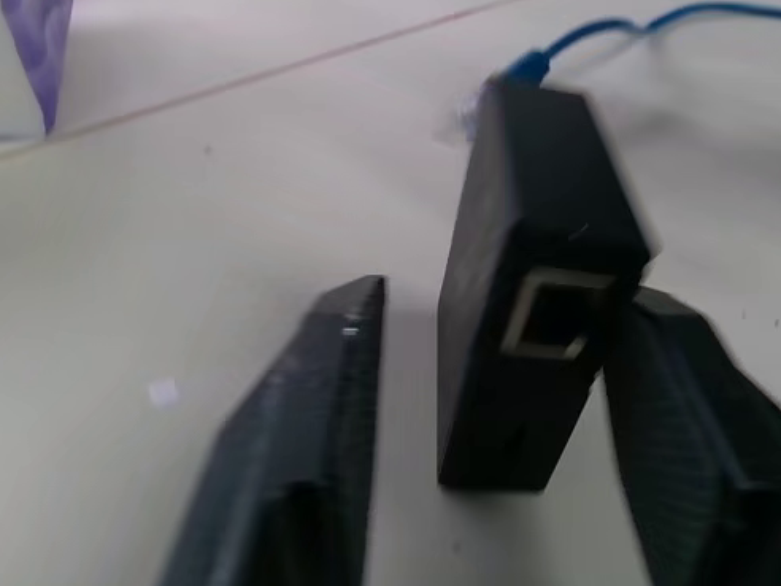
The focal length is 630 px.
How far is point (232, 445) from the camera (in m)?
0.065
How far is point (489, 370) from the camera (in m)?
0.082
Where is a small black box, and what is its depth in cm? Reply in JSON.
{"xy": [550, 254], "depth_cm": 7.7}
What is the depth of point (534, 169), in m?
0.086
